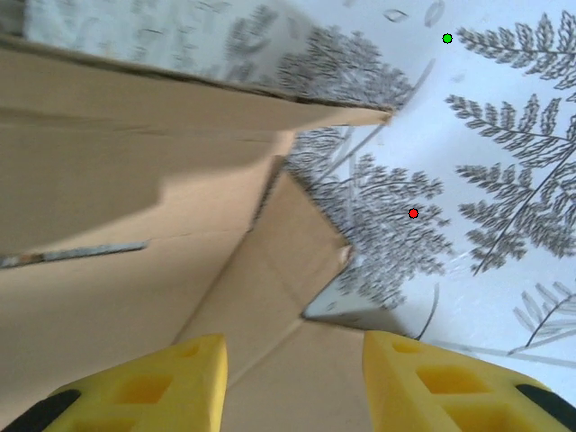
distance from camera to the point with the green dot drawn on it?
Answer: Looking through the camera, the point with the green dot drawn on it is about 4.0 inches away.
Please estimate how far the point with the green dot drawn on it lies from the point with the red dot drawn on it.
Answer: The straight-line distance between the point with the green dot drawn on it and the point with the red dot drawn on it is 2.1 inches.
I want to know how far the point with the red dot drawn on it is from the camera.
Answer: The point with the red dot drawn on it has a depth from the camera of 4.7 inches.
